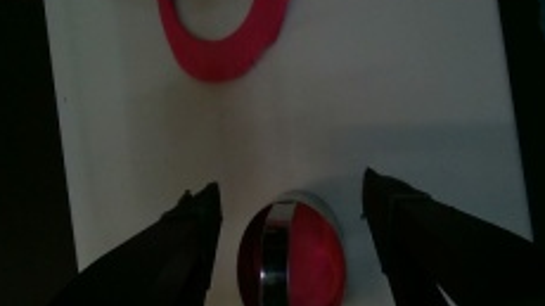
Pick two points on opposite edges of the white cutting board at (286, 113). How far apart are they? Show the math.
True span ≈ 24.2 cm
Opposite edges: (65, 142), (507, 86)
Span in the image = √((507 - 65)² + (142 - 86)²) = 446 px
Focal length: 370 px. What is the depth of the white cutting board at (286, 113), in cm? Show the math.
Distance from the camera = focal length · true span / span in the image = 370 · 24.2 / 446 = 20.1 cm
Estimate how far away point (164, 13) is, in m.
0.21
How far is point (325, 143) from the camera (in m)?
0.19
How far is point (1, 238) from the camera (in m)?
0.23
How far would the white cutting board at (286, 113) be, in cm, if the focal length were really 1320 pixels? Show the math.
Distance from the camera = focal length · true span / span in the image = 1320 · 24.2 / 446 = 71.6 cm
